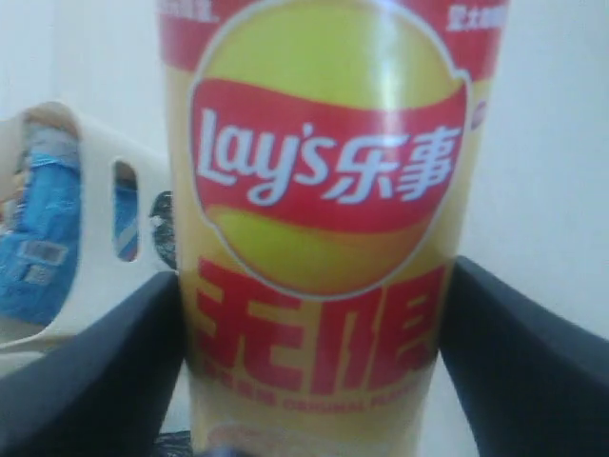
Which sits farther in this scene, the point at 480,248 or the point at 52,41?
the point at 52,41

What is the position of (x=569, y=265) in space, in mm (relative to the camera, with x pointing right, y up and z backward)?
(171, -37, -303)

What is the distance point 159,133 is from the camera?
0.51m

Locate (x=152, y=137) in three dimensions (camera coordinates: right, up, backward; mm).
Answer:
(-165, 77, -516)

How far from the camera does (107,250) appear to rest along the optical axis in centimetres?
32.5

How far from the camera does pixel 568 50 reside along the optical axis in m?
0.34

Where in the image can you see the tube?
(324, 220)

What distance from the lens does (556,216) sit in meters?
0.31

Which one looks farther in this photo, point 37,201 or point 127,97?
point 127,97

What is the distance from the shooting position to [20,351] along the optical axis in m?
0.29

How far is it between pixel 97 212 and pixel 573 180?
32.2 cm

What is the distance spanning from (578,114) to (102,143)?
1.103ft

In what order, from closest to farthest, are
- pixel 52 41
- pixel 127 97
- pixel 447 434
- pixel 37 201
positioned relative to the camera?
pixel 447 434
pixel 37 201
pixel 127 97
pixel 52 41

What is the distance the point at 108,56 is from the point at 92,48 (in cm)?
4.2

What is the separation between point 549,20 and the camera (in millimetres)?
346

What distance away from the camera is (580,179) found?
31.2cm

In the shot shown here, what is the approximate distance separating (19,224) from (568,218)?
1.305ft

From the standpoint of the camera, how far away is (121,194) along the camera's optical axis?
0.37 meters
